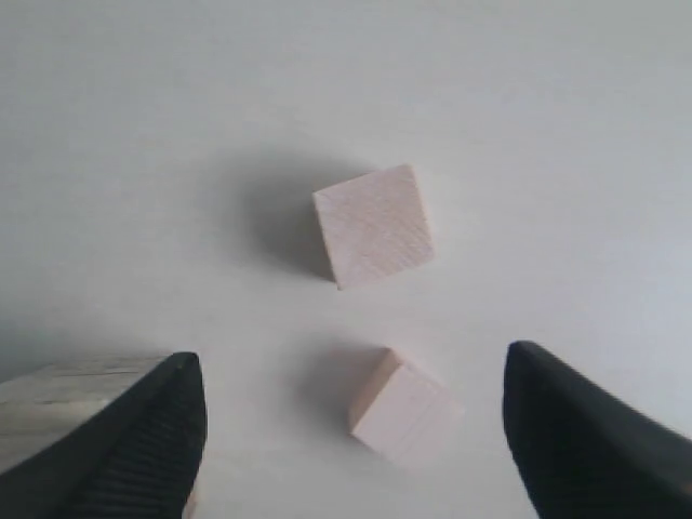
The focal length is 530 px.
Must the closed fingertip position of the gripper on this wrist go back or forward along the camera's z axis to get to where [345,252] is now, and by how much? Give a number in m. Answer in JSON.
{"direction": "forward", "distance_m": 0.123}

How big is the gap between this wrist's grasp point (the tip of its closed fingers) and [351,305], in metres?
0.174

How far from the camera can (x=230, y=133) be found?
0.294 meters

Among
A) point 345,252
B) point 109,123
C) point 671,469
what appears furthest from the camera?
point 109,123

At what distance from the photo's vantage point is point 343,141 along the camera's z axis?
296 mm

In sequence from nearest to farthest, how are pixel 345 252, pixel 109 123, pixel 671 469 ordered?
1. pixel 671 469
2. pixel 345 252
3. pixel 109 123

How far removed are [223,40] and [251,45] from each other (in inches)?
0.62

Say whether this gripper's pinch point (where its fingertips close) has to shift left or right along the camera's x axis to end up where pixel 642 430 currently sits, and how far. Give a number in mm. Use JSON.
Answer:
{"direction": "right", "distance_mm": 43}

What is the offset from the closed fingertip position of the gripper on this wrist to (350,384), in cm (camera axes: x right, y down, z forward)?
(0.2, 4.7, 17.3)

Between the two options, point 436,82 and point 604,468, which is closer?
point 604,468

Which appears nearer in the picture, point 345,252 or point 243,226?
point 345,252

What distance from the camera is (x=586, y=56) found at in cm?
30.5

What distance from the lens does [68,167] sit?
28.9 centimetres

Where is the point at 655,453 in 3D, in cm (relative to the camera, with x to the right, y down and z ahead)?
(4.3, 2.9, 7.4)

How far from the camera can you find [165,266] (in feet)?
0.951

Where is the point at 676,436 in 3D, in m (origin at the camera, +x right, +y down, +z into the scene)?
(0.049, 0.029, 0.079)

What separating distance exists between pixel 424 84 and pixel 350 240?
0.112 m

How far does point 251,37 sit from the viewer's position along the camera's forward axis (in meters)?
0.296

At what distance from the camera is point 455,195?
0.979ft

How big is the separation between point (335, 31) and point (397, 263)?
0.141 metres

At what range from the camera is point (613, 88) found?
305 mm

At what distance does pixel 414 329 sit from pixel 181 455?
20.3 centimetres

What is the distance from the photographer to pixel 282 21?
298 mm

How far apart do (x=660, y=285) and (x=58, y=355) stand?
332mm

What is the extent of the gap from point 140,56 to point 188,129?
0.047 meters

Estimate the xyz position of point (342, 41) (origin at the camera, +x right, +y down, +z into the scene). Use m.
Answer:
(-0.001, -0.110, 0.298)

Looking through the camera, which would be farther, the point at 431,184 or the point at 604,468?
the point at 431,184
